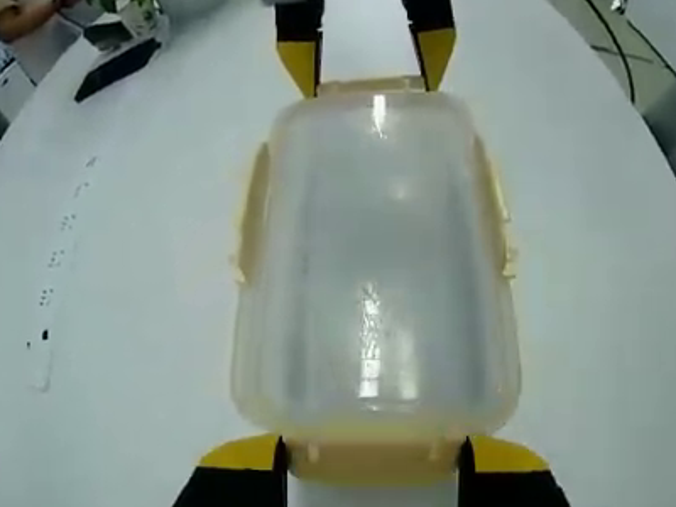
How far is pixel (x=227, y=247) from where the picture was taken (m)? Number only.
0.244
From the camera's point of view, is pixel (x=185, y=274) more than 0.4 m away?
No
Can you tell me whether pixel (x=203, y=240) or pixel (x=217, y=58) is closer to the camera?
pixel (x=203, y=240)
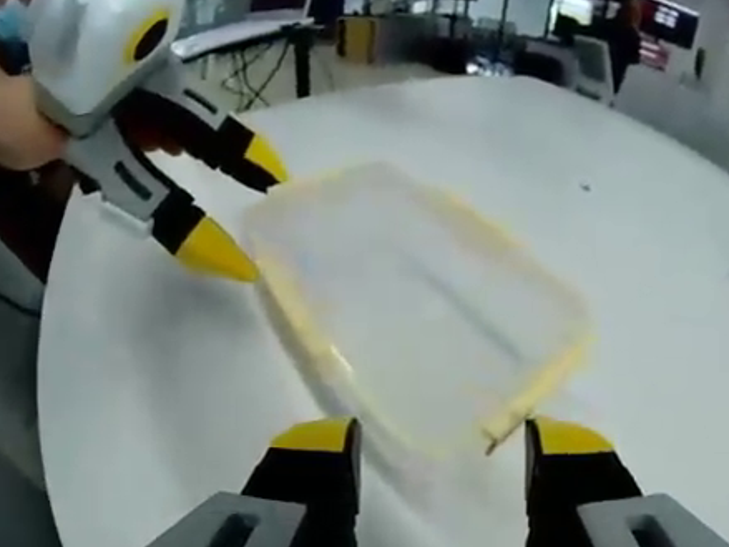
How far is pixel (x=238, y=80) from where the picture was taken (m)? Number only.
0.854
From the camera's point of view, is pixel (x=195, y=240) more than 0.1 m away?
Yes
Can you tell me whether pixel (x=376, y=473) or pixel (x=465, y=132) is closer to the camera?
pixel (x=376, y=473)
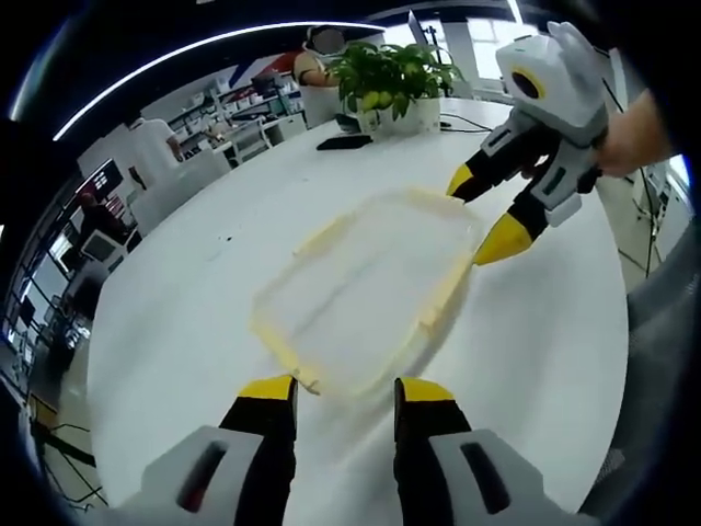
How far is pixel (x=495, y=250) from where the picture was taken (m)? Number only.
0.135
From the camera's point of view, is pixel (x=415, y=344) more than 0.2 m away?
No
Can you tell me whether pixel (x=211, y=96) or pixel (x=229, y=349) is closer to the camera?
pixel (x=229, y=349)
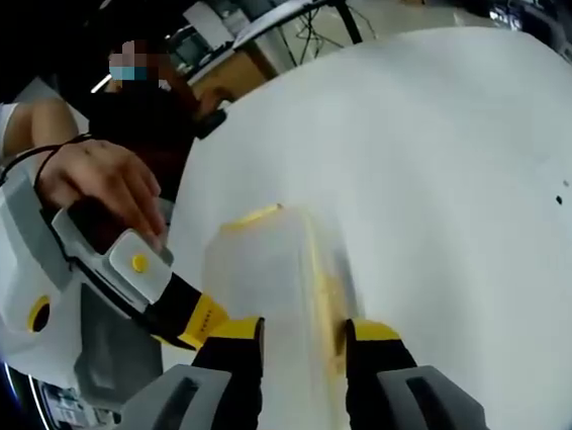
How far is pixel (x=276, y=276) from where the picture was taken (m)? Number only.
0.214
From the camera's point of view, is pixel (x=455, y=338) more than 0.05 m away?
Yes
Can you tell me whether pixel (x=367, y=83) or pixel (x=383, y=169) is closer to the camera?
pixel (x=383, y=169)
